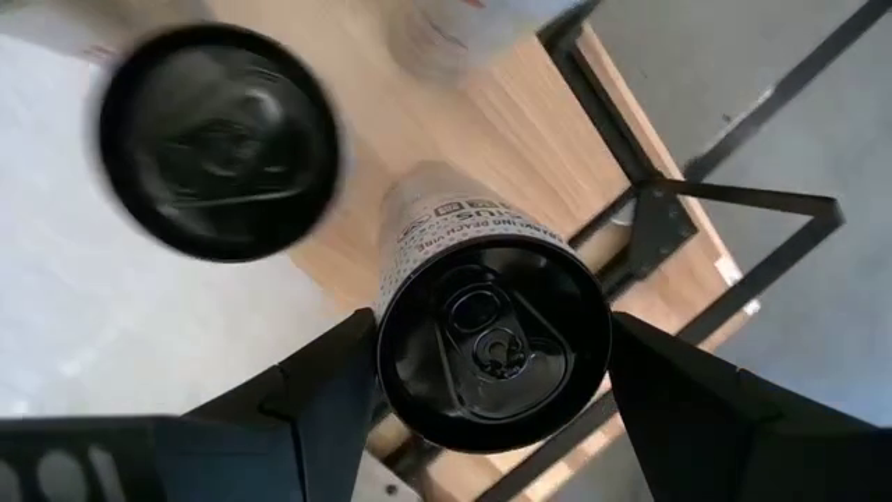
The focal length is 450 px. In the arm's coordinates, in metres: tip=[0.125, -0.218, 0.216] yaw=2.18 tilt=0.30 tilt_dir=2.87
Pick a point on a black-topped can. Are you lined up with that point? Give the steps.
Black-topped can: at (491, 342)
Going straight down, the gripper lands at: (494, 330)
Offset right in the picture: about -0.005 m
Offset up in the picture: about 0.003 m
Picture right, in the arm's axes = (cos(yaw), sin(yaw)) = (cos(2.18), sin(2.18)) = (-0.572, 0.820)
Picture up, in the arm's axes = (-sin(yaw), cos(yaw)) = (-0.820, -0.572)
Move = offset right * picture right + offset up * picture up = -0.005 * (-0.572, 0.820) + 0.003 * (-0.820, -0.572) = (0.000, -0.006) m
Goal = tip + move = (0.125, -0.218) + (0.000, -0.006) = (0.125, -0.224) m
Distance to move = sqrt(0.000^2 + (-0.006)^2) = 0.006 m
Lined up (within 0.02 m)? 0.006 < 0.02, so yes
